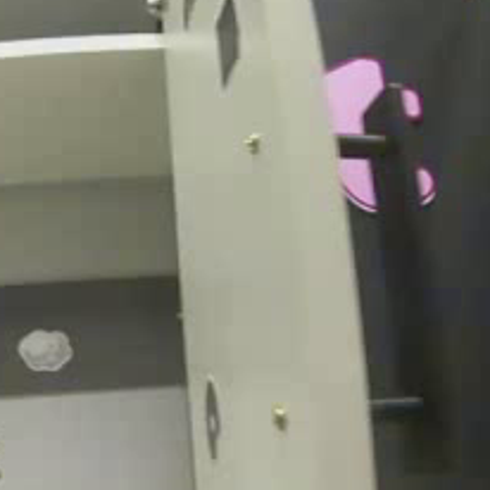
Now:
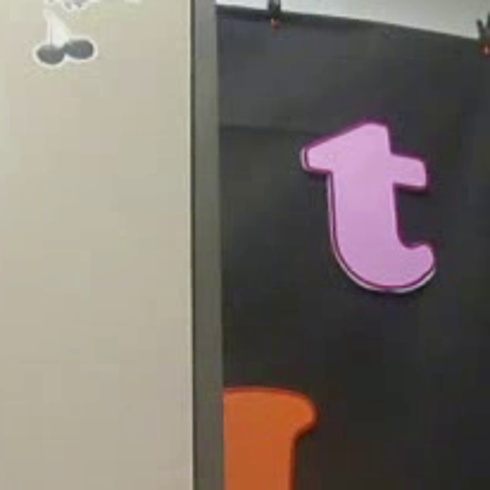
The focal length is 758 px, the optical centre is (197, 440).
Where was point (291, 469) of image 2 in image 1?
hidden
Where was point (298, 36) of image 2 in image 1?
out of view
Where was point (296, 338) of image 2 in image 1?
hidden
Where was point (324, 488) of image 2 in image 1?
hidden
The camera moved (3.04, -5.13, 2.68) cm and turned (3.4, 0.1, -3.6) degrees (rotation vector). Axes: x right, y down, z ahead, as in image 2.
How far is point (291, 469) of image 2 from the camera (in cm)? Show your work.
Match in image 1: hidden, so can't triangulate
Depth by eye: about 104.6 cm
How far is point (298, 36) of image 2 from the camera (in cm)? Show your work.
Match in image 1: out of view, so can't triangulate
Depth by eye: about 113.6 cm
